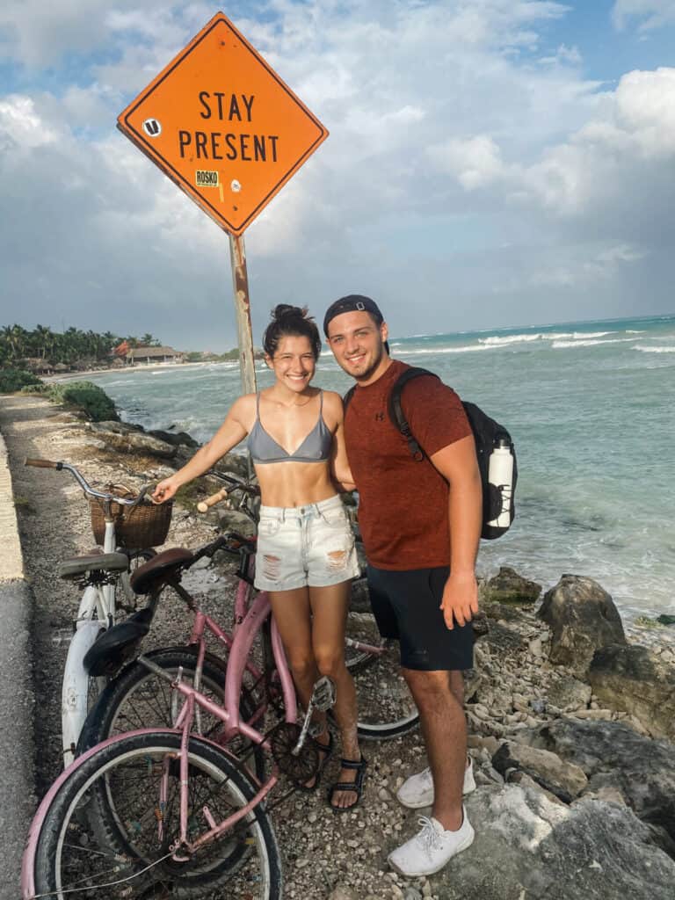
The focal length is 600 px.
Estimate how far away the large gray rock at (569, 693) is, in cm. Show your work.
Opposite edges: (547, 693), (592, 693)
Physical span ≈ 34.7 cm
Span in the image = 592 - 547 = 45 px
Distance = focal length × physical span / span in the image = 600 × 34.7 / 45 = 462.7 cm
